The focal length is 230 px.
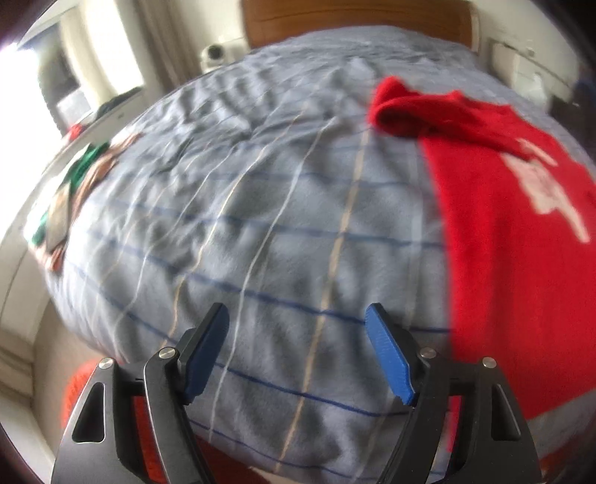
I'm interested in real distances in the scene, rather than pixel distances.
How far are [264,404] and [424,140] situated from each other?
0.839ft

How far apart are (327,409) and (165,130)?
0.487 metres

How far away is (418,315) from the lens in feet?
0.350

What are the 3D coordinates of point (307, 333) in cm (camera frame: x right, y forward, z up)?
(0.7, 11.6, -4.7)

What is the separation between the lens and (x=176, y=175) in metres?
0.227

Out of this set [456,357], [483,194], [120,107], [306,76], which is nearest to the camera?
[456,357]

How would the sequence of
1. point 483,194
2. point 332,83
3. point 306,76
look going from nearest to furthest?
point 483,194 → point 332,83 → point 306,76

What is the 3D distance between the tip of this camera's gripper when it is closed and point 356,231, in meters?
0.060

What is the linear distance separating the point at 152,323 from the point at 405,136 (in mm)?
283

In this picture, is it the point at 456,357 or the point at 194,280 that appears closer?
the point at 456,357

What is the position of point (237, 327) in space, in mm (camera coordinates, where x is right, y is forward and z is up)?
(-33, 123, -47)

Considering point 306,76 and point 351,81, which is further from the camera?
point 306,76

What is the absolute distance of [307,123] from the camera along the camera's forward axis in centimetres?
25.1

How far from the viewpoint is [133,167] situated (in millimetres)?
277

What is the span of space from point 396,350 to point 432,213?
4.23 inches

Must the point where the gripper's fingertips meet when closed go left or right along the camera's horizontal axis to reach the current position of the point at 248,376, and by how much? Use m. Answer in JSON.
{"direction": "left", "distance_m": 0.025}

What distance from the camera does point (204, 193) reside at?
0.195 meters

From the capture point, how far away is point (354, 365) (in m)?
0.104

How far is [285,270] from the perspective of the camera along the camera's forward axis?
137 mm

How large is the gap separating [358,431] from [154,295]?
15.8 cm

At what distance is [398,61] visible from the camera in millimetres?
553

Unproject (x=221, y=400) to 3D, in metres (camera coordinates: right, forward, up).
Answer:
(-0.042, 0.105, -0.089)

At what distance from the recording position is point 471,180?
14.5cm

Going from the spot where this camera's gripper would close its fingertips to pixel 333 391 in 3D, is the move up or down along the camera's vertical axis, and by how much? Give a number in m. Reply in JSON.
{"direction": "down", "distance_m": 0.041}

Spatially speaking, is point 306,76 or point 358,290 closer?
point 358,290

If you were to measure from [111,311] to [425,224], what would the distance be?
0.245m

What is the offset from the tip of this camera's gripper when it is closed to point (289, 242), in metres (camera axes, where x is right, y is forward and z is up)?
(-0.003, 0.017, 0.037)
